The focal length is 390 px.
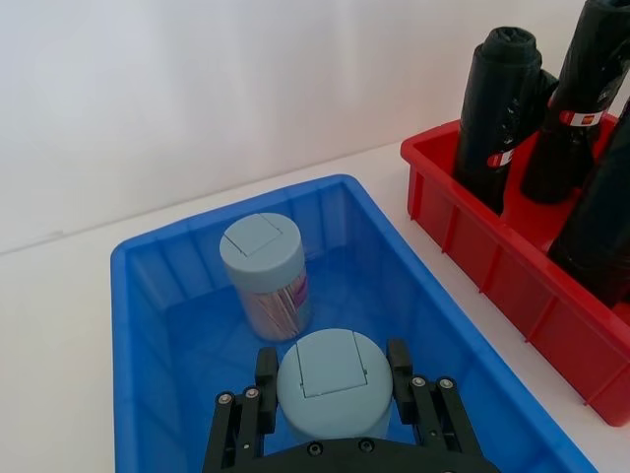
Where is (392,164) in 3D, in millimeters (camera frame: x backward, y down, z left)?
(-422, -73, -82)

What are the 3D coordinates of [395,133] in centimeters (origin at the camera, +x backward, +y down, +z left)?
(-44.3, -11.1, -8.9)

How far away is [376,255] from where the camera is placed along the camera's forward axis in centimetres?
26.6

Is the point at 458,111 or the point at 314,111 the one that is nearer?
the point at 314,111

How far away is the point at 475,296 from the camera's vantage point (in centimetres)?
29.3

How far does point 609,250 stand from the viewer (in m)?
0.198

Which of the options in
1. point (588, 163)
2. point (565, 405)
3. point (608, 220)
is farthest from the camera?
point (588, 163)

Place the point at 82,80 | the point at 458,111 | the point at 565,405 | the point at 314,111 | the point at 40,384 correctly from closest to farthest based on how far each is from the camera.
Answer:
the point at 565,405
the point at 40,384
the point at 82,80
the point at 314,111
the point at 458,111

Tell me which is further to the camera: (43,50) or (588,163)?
(588,163)

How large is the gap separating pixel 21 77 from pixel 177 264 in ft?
0.576

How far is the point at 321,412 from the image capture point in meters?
0.159

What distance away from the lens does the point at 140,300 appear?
0.240 metres

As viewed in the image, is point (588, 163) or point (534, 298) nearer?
point (534, 298)

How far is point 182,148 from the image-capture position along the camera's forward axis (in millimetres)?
357

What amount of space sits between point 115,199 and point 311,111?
20.5cm

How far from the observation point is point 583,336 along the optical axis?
0.214 m

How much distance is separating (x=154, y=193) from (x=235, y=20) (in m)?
0.174

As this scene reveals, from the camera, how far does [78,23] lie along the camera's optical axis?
269mm

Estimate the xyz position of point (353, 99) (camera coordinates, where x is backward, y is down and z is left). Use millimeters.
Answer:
(-393, -134, -38)

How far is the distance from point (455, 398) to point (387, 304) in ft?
0.402

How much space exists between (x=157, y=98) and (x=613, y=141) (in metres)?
0.313

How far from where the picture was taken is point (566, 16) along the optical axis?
0.427 m

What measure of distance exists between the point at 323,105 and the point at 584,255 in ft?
0.862
